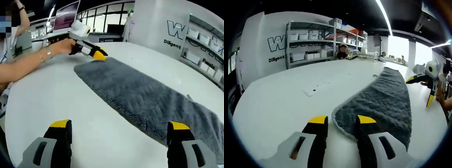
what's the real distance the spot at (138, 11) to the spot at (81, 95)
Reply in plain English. Straight line: 2895 mm.
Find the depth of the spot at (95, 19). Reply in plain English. The camera is 3904 mm from the spot at (95, 19).
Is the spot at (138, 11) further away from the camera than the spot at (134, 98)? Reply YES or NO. YES
